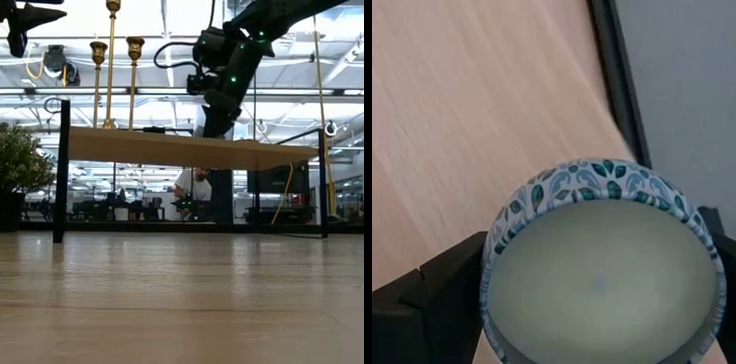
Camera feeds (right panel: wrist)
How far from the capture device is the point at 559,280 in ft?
0.30

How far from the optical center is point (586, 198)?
0.236 ft

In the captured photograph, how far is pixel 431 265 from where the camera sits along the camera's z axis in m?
0.08

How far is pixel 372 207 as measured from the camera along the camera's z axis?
119mm

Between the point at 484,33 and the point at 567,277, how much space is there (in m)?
0.10

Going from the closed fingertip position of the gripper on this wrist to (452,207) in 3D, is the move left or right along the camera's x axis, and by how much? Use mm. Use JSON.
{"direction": "left", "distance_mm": 50}

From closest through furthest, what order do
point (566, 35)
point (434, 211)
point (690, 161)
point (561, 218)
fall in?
point (561, 218) → point (434, 211) → point (566, 35) → point (690, 161)

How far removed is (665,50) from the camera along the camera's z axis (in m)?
1.28

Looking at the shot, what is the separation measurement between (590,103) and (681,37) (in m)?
1.38

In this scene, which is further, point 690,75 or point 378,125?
point 690,75

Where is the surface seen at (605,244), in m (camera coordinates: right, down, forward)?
(0.014, 0.017, 0.089)

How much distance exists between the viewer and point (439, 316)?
0.213ft

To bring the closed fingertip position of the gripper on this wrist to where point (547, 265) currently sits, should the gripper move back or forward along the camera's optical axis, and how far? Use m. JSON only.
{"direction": "back", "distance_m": 0.019}

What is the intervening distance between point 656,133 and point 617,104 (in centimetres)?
100.0

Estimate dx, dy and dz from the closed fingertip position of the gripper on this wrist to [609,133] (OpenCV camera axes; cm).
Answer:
(1.1, -4.0, 3.0)

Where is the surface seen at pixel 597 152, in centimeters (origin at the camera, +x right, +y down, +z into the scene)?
(1.8, -1.2, 13.7)

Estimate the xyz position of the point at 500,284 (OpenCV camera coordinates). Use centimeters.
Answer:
(-1.4, 2.8, 8.9)

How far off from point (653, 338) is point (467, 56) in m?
0.12

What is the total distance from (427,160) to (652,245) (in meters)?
0.09

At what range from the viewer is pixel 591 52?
300 mm

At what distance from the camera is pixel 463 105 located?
0.424ft

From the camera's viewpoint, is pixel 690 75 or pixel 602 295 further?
pixel 690 75

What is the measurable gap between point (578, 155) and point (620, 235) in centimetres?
5.4

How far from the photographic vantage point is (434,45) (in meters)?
0.13

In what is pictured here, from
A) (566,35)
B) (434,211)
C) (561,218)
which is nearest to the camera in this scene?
(561,218)

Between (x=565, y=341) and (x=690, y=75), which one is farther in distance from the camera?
(x=690, y=75)

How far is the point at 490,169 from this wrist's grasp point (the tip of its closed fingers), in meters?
0.05
